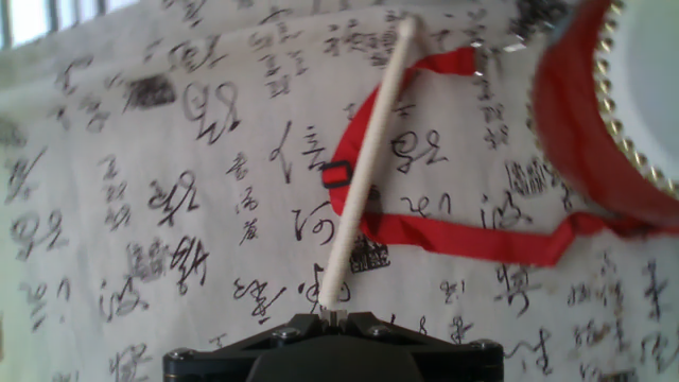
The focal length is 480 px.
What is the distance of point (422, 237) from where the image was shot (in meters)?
0.298

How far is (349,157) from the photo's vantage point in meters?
0.303

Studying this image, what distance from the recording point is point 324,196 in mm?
304
